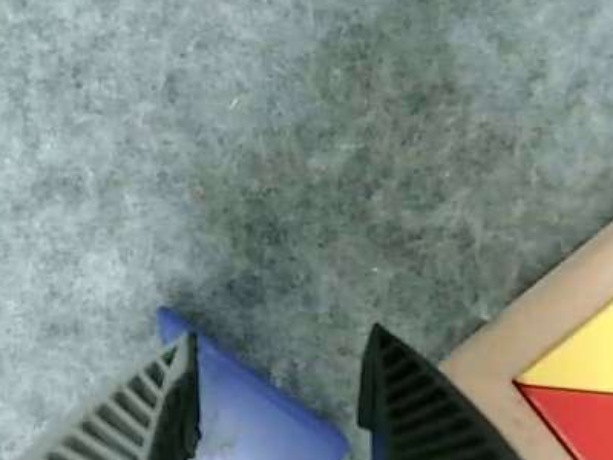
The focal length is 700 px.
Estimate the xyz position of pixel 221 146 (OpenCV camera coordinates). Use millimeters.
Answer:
(-18, -17, 144)

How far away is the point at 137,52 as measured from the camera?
0.465 feet

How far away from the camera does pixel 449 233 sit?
0.150 metres

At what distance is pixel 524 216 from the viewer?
0.491 ft

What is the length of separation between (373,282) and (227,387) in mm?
40

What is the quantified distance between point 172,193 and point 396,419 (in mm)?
69

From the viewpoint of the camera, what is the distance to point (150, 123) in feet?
0.470

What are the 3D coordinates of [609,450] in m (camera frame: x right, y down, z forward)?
(0.061, 0.044, 0.143)

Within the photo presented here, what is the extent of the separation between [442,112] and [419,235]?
26 millimetres

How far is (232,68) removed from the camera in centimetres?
14.3

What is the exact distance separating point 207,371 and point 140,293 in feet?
0.087

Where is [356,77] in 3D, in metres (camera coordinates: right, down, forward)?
(0.010, -0.031, 0.144)

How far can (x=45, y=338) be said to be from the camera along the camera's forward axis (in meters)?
0.146

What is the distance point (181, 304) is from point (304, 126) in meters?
0.046

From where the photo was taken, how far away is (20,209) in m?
0.143

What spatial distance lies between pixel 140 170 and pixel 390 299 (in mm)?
60

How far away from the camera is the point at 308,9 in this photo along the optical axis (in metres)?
0.142

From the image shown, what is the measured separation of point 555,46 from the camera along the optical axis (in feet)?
0.478
